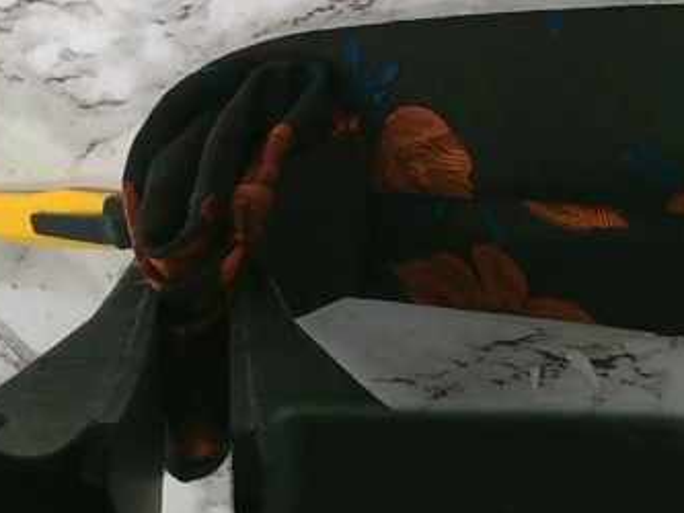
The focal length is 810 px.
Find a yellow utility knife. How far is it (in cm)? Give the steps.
Location: (72, 216)
Edges: (28, 191), (28, 243)
Size in pixels = 243 - 191 = 52 px
Physical size ~ 1.4 cm
Distance from the camera = focal length * physical size / size in pixels = 810 * 1.4 / 52 = 21.8 cm
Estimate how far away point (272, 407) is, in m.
0.079
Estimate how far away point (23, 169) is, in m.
0.234
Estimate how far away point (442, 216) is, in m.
0.146
